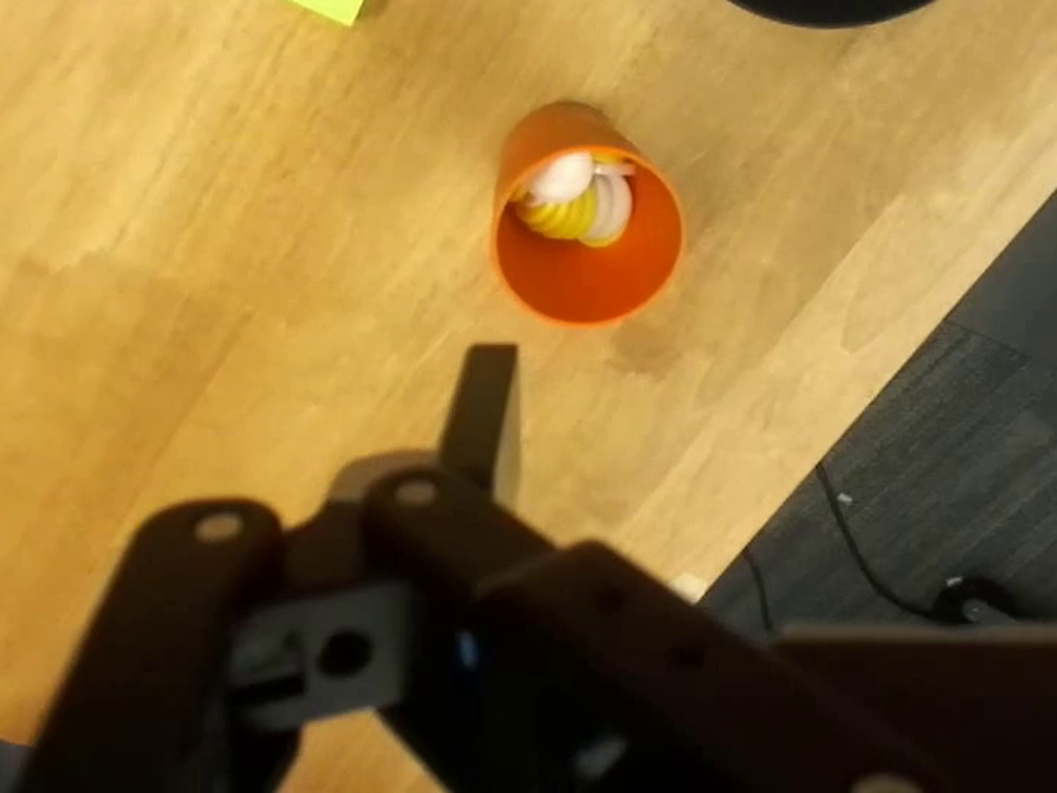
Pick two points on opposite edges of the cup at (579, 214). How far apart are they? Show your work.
Actual span ≈ 8.2 cm
Opposite edges: (505, 285), (643, 156)
Apparent span = √((643 - 505)² + (285 - 156)²) = 189 px
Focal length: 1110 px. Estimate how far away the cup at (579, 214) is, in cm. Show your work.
Distance from the camera = focal length × actual span / apparent span = 1110 × 8.2 / 189 = 48.2 cm
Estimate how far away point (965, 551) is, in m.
1.690
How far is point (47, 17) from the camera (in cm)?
44.0
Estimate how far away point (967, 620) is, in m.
1.657
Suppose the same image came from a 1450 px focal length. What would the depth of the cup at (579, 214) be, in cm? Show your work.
Distance from the camera = focal length × actual span / apparent span = 1450 × 8.2 / 189 = 62.9 cm
